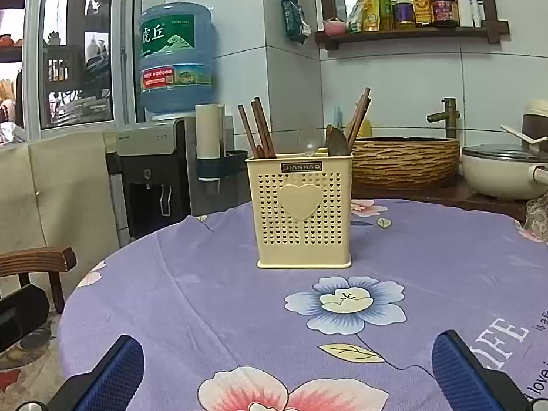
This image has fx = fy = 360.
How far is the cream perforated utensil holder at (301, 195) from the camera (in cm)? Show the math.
True size ≈ 13.1 cm
Edge pixels: (253, 211), (350, 211)
Size in pixels = 350 - 253 = 97 px
Depth = focal length × true size / size in pixels = 360 × 13.1 / 97 = 48.6 cm
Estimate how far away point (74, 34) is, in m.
1.049
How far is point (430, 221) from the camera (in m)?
0.669
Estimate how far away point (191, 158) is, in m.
1.077
